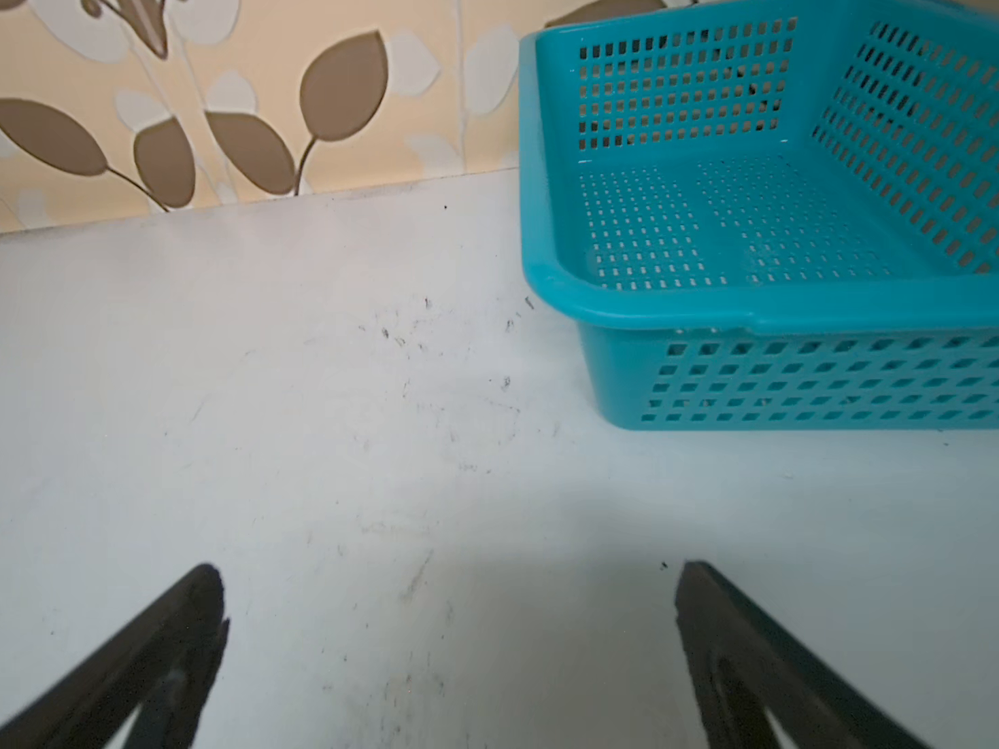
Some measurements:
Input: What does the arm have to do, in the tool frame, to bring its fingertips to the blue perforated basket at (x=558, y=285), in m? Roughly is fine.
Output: The gripper should go 0.04 m to the right, 0.03 m up and 0.10 m forward.
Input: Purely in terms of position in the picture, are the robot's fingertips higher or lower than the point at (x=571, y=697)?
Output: In the picture, the robot's fingertips appear higher than the point at (x=571, y=697).
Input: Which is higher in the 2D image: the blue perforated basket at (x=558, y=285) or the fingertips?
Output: The blue perforated basket at (x=558, y=285) is higher in the 2D image.
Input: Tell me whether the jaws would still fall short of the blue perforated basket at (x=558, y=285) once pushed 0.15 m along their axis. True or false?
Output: False
